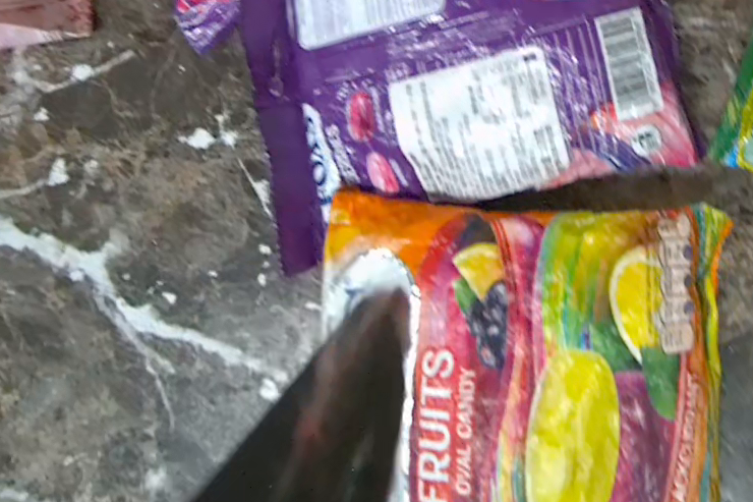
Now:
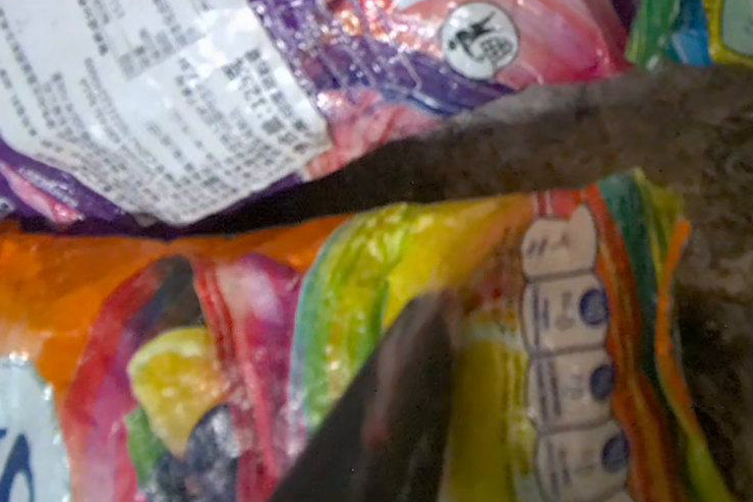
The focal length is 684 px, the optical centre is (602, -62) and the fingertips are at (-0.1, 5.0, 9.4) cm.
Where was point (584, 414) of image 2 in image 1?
[679, 291]
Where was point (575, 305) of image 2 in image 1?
[681, 250]
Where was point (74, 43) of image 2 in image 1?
[460, 106]
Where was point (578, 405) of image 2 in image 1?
[678, 287]
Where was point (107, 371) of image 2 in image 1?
[440, 261]
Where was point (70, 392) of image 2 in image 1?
[420, 269]
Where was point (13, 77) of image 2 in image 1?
[419, 116]
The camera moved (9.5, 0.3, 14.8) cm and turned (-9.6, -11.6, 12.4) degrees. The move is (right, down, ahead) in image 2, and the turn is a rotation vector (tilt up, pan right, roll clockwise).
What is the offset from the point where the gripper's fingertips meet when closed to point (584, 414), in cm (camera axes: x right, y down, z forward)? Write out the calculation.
Match in image 1: (679, 291)
Lens distortion: small
Without the rotation = (679, 291) rotated by (9.6, 11.6, -12.4) degrees = (876, 133)
Disparity in x = 876 − 584 = 292 px
Pixels from centre = 876 − 602 = 274 px
Depth = (focal length × move right − pixels from centre × move ahead) ÷ disparity = (684 × 9.5 − 274 × 14.8) ÷ 292 = (6498 − 4055.2) ÷ 292 = 2442.8 ÷ 292 = 8.4 cm
Right of the camera ≈ -0.2 cm
Down from the camera ≈ 5.5 cm
From the fingertips = (right, down, depth) − fingertips = (-0.2, 5.5, 8.4) − (-0.1, 5.0, 9.4) = (-0.1, 0.5, -1.0) cm
If I closed now, would that point be between the fingertips? yes
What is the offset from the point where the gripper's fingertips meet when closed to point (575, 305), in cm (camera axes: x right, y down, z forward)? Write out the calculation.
Match in image 1: (681, 250)
Lens distortion: small
Without the rotation = (681, 250) rotated by (9.6, 11.6, -12.4) degrees = (871, 95)
Disparity in x = 871 − 575 = 296 px
Pixels from centre = 871 − 602 = 269 px
Depth = (focal length × move right − pixels from centre × move ahead) ÷ disparity = (684 × 9.5 − 269 × 14.8) ÷ 296 = (6498 − 3981.2) ÷ 296 = 2516.8 ÷ 296 = 8.5 cm
Right of the camera ≈ -0.3 cm
Down from the camera ≈ 4.3 cm
From the fingertips = (right, down, depth) − fingertips = (-0.3, 4.3, 8.5) − (-0.1, 5.0, 9.4) = (-0.2, -0.7, -0.9) cm
If I closed now, would that point be between the fingertips? maybe
